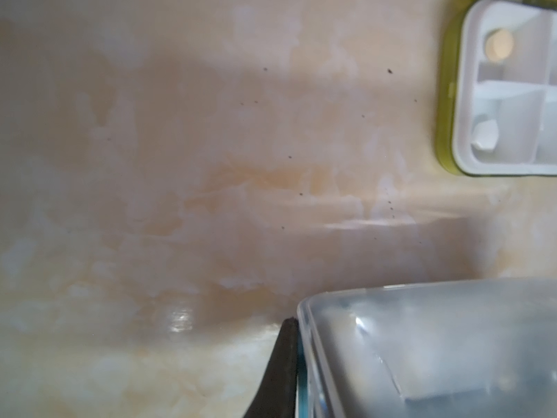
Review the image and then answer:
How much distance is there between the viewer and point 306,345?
0.081 m

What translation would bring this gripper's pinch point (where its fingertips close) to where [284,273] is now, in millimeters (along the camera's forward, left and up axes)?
(9, 6, 22)

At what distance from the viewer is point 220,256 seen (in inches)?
3.95

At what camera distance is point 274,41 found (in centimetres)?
9.0

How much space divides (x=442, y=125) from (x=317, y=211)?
0.067 metres

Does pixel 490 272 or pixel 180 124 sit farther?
pixel 490 272

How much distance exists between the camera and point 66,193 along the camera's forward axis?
0.299ft

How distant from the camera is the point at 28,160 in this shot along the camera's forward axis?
0.088 metres

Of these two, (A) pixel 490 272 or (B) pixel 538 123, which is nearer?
(B) pixel 538 123

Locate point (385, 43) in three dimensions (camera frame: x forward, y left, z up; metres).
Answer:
(0.094, -0.046, 0.066)

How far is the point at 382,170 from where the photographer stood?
0.102m

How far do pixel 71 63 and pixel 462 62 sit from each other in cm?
14.6

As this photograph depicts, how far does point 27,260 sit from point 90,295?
23mm

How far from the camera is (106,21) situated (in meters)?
0.084

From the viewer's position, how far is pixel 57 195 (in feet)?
0.298

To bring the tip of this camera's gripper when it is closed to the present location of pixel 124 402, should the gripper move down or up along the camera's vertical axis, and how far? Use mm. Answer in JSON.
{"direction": "down", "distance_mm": 27}

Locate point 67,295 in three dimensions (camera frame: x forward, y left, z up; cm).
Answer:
(9.7, 7.9, -3.0)

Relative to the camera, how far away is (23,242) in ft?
0.303

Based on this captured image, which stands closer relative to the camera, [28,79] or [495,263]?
[28,79]

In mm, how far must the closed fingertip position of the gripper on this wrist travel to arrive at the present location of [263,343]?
22

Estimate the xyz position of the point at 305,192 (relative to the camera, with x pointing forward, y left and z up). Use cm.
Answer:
(10.0, -1.2, 0.7)

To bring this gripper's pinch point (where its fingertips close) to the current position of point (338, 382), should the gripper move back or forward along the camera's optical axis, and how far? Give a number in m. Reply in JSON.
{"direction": "back", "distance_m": 0.033}

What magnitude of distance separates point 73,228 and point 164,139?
0.045 m

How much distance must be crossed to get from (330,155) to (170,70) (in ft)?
0.222

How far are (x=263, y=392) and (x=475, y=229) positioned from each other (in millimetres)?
122
